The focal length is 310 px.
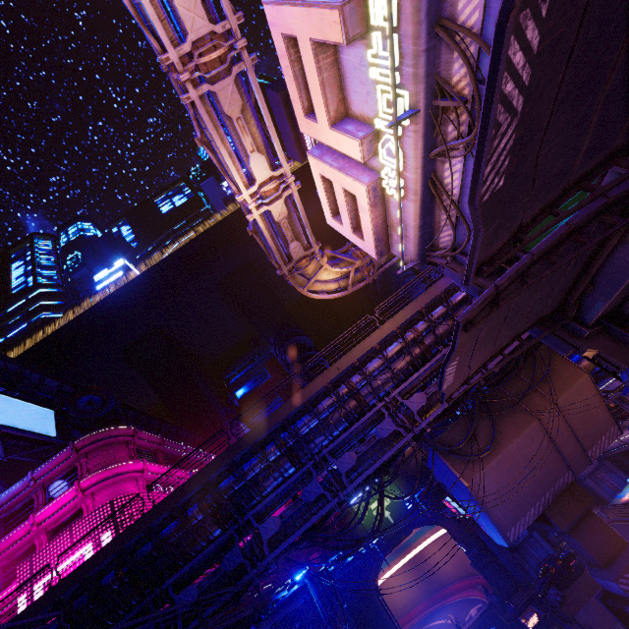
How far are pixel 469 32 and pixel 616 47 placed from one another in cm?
406

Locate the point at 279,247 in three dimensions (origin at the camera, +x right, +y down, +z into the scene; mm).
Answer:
(-1881, -3629, 16953)

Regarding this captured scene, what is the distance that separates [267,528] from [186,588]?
475cm

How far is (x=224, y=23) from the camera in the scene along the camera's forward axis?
9.71m

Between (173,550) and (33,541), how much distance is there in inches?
1008

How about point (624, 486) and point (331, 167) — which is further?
point (624, 486)

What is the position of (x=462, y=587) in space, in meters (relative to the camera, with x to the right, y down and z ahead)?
(24.87, 45.85, 52.88)

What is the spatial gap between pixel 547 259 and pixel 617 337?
520 centimetres

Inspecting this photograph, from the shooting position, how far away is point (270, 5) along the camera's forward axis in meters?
7.83

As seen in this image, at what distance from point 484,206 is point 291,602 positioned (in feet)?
72.8

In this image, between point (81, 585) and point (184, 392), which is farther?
point (184, 392)

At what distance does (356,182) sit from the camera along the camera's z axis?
9.74m

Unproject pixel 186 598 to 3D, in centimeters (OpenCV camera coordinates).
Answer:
(-621, 1372, 1522)

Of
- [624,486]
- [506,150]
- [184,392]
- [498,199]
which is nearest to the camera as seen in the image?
[506,150]

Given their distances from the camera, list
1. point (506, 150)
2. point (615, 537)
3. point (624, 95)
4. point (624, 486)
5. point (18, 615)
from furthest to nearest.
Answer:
point (624, 486), point (615, 537), point (18, 615), point (624, 95), point (506, 150)

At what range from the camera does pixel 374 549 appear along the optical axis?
4269 cm

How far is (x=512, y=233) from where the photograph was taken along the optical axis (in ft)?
12.6

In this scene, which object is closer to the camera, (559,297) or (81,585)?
(559,297)

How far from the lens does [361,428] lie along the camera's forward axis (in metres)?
17.7

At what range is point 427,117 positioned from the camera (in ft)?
23.7

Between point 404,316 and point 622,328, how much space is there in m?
10.7

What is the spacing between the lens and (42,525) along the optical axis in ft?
98.5

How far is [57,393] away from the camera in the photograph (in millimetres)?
39031
